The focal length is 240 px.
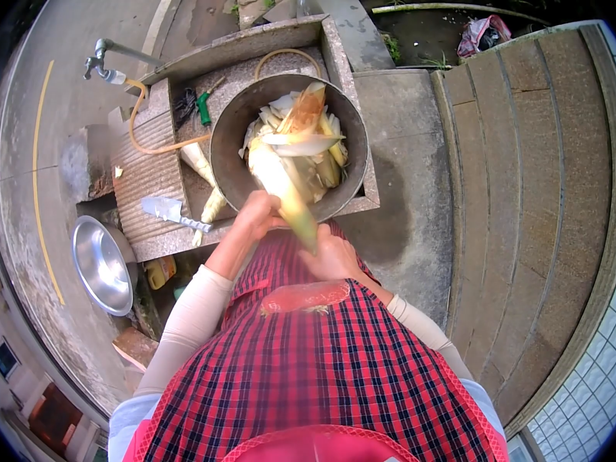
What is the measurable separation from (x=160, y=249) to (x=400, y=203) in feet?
3.822

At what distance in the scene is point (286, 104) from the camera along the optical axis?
497 millimetres

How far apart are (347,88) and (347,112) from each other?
167 mm

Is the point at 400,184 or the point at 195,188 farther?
the point at 400,184

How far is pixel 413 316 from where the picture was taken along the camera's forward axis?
339 mm

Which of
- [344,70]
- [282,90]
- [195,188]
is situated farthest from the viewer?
[195,188]

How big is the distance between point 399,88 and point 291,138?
1026 millimetres

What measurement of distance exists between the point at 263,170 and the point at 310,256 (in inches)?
7.18

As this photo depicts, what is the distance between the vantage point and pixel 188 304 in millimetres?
306

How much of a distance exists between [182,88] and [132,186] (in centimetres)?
39.1

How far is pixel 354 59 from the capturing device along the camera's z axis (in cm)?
112.0

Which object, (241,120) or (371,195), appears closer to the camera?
(241,120)

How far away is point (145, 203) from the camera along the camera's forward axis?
1.974 feet

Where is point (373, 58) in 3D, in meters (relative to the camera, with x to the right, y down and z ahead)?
(0.397, -1.033, 1.102)

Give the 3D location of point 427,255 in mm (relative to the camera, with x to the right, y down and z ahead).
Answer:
(738, 153, 1334)

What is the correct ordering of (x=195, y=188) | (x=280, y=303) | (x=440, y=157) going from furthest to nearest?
1. (x=440, y=157)
2. (x=195, y=188)
3. (x=280, y=303)

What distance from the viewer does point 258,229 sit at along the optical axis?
388 millimetres

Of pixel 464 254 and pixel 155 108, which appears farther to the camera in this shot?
pixel 464 254

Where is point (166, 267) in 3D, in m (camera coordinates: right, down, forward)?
(-0.688, 0.179, 0.997)

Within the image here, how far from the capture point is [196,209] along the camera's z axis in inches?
31.97

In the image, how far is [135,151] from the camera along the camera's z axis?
56.1 cm

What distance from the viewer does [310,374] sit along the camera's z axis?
186mm

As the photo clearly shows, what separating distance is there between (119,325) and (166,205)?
1.958 ft
